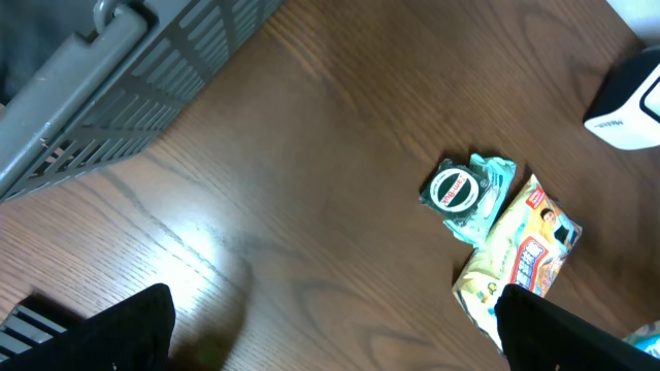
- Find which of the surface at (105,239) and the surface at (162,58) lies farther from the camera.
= surface at (105,239)
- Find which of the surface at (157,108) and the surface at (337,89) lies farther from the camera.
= surface at (337,89)
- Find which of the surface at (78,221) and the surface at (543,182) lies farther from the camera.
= surface at (543,182)
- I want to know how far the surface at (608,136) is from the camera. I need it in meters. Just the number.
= 0.462
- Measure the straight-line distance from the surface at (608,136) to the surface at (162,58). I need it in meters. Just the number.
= 0.555
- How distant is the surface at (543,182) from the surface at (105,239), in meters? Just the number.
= 0.570
